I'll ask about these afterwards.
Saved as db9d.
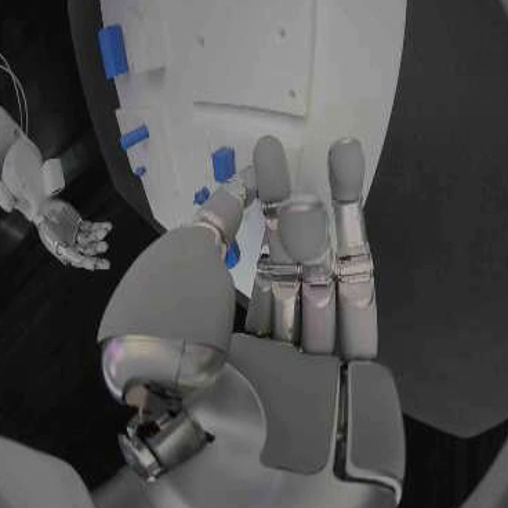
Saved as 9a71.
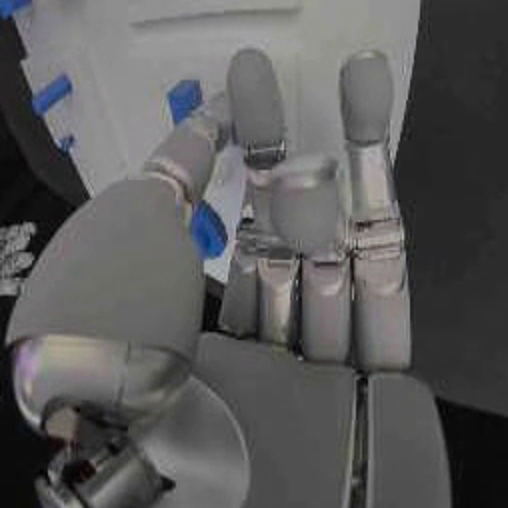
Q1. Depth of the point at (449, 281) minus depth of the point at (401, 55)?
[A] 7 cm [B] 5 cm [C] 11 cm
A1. [A]

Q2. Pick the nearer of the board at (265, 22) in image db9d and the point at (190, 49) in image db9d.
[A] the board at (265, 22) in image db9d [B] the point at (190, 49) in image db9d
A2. [A]

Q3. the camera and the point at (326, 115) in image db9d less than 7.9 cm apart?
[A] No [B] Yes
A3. [A]

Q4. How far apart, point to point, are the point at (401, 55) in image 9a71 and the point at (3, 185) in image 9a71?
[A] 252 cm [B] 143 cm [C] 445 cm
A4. [B]

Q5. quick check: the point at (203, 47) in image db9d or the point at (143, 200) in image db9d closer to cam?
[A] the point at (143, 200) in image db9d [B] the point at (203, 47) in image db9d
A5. [B]

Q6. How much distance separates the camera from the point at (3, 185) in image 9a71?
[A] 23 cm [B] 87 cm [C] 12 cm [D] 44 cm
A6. [B]

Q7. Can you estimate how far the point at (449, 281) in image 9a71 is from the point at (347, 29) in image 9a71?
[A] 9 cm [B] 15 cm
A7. [B]

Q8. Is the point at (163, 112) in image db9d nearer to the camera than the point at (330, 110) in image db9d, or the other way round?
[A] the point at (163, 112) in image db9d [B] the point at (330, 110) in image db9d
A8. [B]

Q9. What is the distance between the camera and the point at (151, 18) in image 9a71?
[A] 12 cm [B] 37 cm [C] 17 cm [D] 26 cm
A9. [A]

